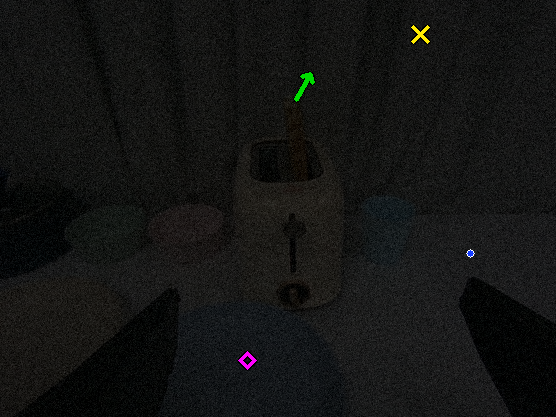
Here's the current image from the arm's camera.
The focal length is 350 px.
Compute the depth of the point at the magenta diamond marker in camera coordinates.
370 millimetres.
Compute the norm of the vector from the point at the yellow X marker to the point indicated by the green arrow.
148 millimetres.
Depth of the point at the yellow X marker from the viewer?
443 millimetres.
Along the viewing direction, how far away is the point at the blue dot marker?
539 millimetres.
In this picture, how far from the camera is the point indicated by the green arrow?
479 millimetres.
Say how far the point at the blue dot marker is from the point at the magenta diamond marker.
386 millimetres.
